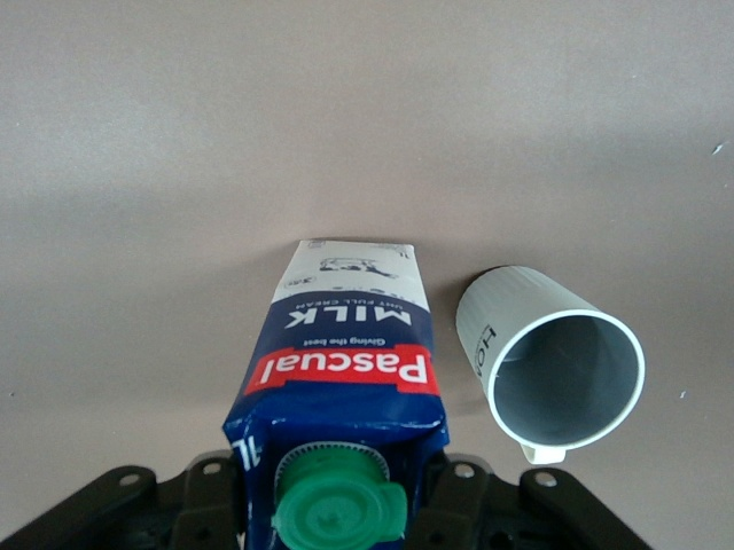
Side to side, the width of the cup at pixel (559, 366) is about 7.2 centimeters.
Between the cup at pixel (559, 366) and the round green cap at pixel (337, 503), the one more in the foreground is the round green cap.
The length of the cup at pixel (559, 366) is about 11.7 centimeters.
